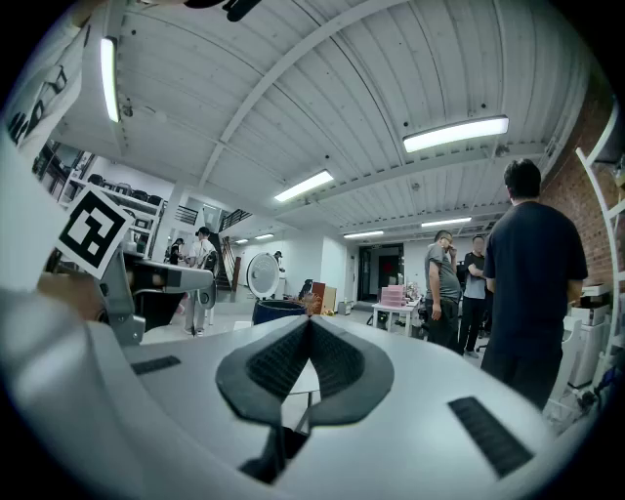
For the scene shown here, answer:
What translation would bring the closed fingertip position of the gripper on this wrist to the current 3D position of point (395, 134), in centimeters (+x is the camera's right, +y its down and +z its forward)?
(104.3, -140.8, 132.8)

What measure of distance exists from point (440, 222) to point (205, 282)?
3957 millimetres

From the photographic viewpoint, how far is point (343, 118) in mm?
1380

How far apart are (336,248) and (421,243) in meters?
2.903

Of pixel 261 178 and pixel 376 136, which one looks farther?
pixel 261 178

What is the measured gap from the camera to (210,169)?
2.090m

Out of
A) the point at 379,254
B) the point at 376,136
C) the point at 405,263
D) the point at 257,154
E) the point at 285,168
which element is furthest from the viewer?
the point at 379,254

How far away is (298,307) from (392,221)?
12.425ft

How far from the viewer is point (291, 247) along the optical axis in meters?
4.872

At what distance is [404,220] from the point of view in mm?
3439

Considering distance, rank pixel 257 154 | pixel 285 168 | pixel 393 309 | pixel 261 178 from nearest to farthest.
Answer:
1. pixel 393 309
2. pixel 257 154
3. pixel 285 168
4. pixel 261 178

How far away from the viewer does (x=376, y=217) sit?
12.223ft

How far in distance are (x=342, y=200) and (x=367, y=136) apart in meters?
1.657

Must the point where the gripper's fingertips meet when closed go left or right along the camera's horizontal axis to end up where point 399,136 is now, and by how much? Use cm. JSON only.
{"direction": "right", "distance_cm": 111.5}

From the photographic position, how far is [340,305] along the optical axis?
4.340 metres

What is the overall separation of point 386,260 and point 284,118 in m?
4.970

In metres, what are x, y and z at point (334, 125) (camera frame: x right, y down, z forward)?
(0.276, -1.419, 1.485)

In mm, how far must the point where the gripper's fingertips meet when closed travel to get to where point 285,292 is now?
4703

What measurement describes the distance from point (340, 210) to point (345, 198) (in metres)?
0.556

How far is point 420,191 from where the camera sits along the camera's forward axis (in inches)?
94.84

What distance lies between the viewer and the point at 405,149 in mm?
1615

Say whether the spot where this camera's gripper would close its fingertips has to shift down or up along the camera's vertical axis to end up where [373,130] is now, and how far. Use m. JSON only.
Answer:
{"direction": "up", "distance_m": 1.430}

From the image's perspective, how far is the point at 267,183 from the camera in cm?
277.4

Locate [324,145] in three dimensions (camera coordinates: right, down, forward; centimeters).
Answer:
(18.2, -134.2, 181.1)

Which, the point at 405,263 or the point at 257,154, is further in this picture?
the point at 405,263

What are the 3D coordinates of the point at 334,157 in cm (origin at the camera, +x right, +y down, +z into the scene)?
(34.3, -128.1, 200.9)
